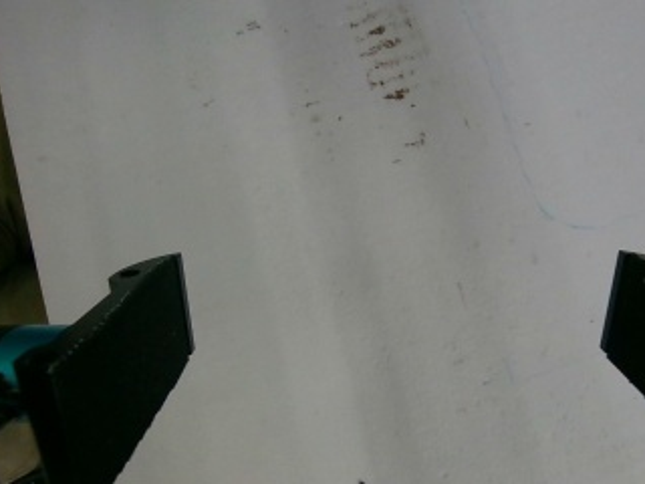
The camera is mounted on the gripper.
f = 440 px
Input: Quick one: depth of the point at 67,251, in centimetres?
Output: approximately 26.9 cm
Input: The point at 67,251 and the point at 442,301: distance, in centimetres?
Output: approximately 22.5 cm
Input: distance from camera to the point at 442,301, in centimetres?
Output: approximately 25.7 cm
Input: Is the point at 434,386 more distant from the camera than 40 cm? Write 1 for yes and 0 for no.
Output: 0
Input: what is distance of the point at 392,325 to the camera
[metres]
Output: approximately 0.256 m
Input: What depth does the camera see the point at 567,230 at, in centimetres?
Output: approximately 26.1 cm
